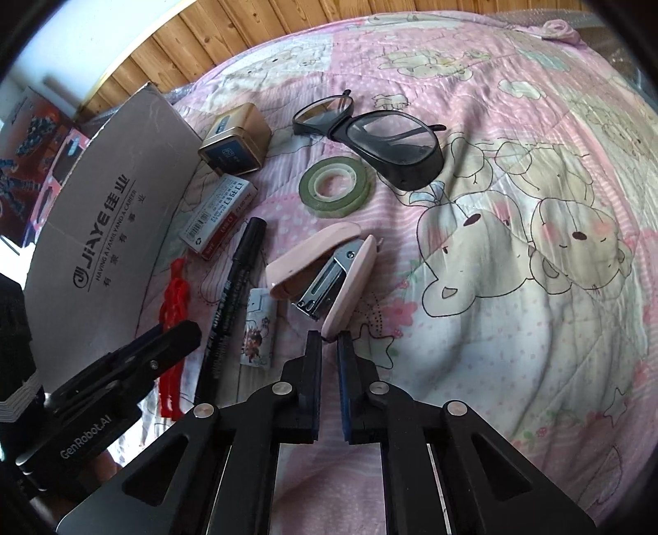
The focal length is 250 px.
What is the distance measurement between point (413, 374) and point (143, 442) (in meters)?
0.230

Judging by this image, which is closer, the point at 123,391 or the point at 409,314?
the point at 123,391

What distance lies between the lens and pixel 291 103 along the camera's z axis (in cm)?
24.0

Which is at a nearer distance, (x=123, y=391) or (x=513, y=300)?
(x=123, y=391)

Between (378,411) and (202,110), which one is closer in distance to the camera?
(378,411)

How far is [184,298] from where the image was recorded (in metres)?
0.154

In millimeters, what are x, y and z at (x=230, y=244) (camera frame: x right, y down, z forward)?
(-73, -22, 184)

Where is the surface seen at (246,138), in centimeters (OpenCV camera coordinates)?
(-6.5, -11.0, 18.1)

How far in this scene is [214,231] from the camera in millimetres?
177

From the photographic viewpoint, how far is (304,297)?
132 millimetres

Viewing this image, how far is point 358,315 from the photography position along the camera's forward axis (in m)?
0.133

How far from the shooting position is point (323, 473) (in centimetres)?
10.3

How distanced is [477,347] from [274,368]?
11.2cm

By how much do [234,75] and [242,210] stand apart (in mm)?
403

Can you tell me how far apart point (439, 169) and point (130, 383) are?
0.211 metres

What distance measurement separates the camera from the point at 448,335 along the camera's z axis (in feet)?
0.370

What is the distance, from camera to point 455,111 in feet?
0.538

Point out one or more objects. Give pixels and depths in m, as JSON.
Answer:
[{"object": "green tape roll", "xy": [306, 191], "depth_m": 0.169}, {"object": "quilt", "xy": [535, 329], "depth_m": 0.096}, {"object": "pink stapler", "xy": [329, 264], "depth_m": 0.128}, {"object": "small white tube", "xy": [259, 325], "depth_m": 0.144}]
